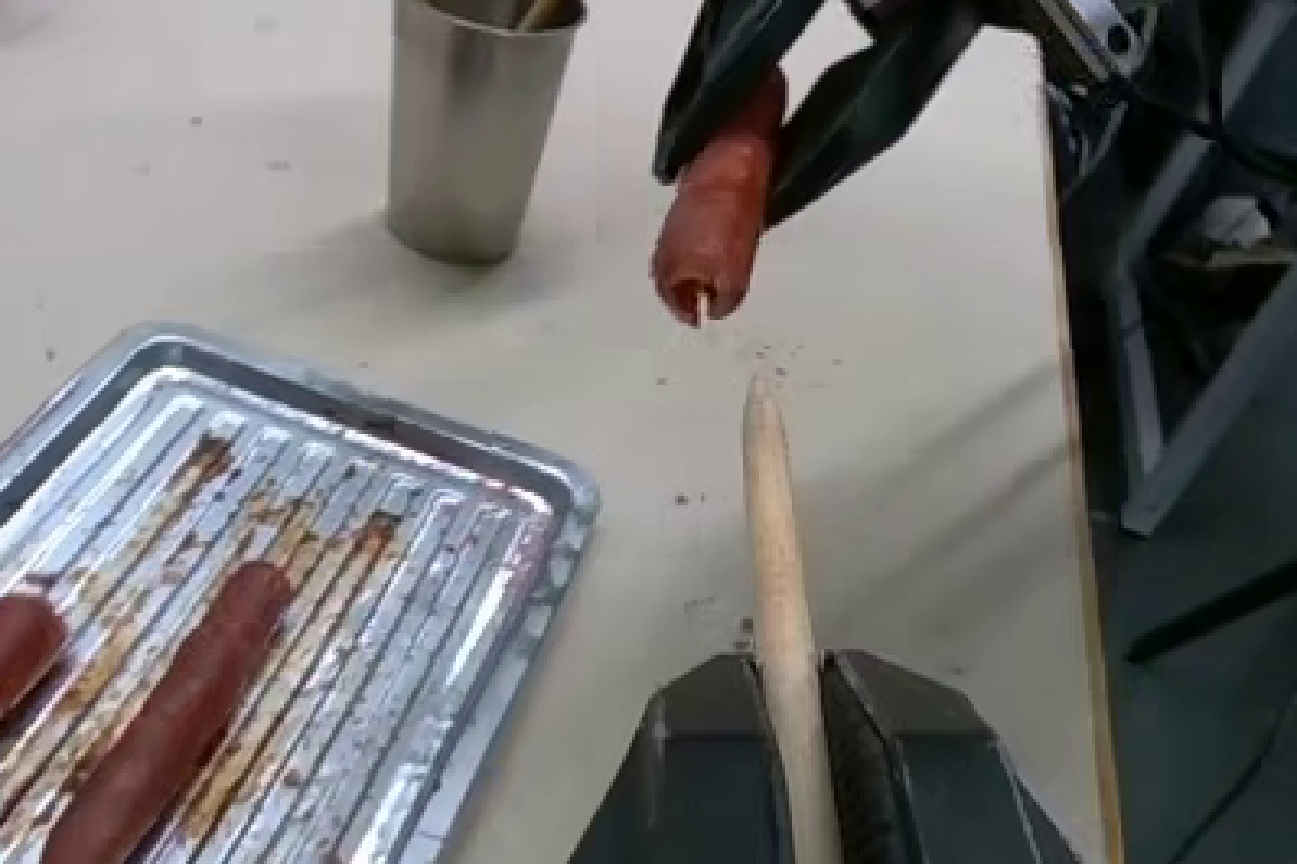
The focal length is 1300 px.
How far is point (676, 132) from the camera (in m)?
0.244
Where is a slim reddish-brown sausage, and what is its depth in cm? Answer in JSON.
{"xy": [712, 233], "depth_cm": 21.6}
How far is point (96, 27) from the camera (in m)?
0.515
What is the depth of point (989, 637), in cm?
38.3
